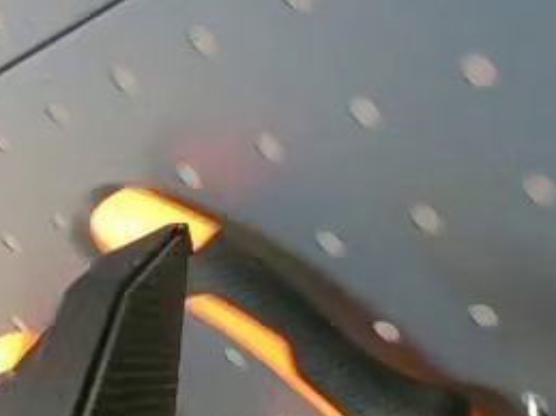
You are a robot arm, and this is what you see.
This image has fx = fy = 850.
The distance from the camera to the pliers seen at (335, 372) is 17.5 centimetres.
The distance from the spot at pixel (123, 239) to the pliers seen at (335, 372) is 5.6 centimetres.
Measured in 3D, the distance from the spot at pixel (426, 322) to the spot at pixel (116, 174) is 7.6 centimetres.
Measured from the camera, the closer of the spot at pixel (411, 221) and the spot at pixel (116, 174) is the spot at pixel (411, 221).
